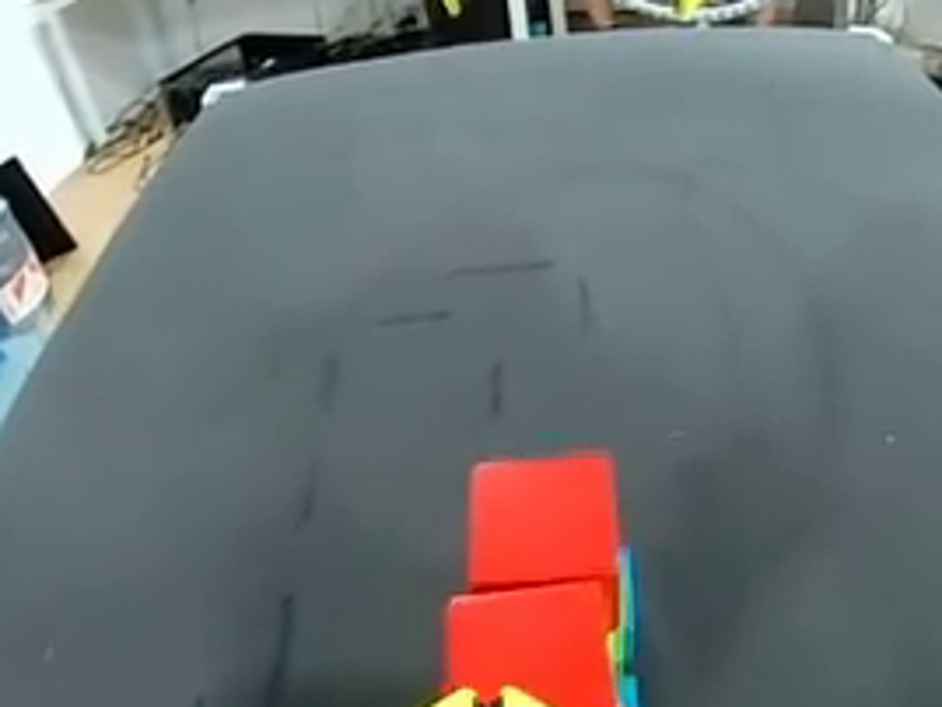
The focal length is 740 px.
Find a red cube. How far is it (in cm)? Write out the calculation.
Location: (516, 638)
Opposite edges: (446, 665), (607, 665)
Apparent size = 607 - 446 = 161 px
Real size: about 3.0 cm
Distance = focal length * real size / apparent size = 740 * 3.0 / 161 = 13.8 cm
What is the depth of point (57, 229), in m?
1.890
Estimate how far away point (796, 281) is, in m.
0.366
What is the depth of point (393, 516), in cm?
30.5
